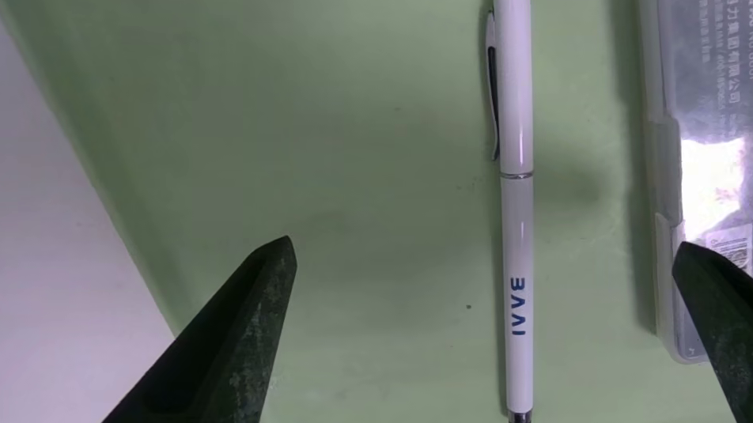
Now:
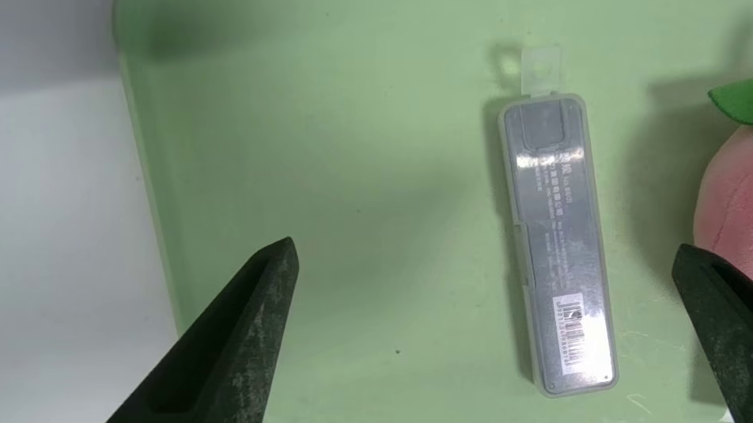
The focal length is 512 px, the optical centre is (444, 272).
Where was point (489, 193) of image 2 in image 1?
[607, 64]
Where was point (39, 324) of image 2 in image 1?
out of view
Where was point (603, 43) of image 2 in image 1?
out of view
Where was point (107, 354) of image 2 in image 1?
[88, 329]
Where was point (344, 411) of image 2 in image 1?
[403, 379]
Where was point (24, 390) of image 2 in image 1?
[0, 375]
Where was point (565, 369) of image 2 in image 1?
hidden
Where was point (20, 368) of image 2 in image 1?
out of view
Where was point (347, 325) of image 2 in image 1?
[397, 276]
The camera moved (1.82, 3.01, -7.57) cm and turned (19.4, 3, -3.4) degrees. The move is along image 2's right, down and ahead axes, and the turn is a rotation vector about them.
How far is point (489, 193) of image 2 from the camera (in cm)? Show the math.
In image 1: (607, 64)
Lens distortion: small
With the camera's turn undone = (607, 64) rotated by (-19.4, -3, 3.4) degrees = (574, 257)
Parallax in x = 574 - 489 = 85 px
Pixels from centre = 574 - 444 = 130 px
Depth = (focal length * move right - pixels from centre * move ahead) / parallax = (512 * 1.82 - 130 * (-7.57)) / 85 = (931.84 - (-984.1)) / 85 = 1915.94 / 85 = 22.5 cm
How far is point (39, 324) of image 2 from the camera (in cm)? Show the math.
In image 1: out of view, so can't triangulate
Estimated depth ~ 22.3 cm
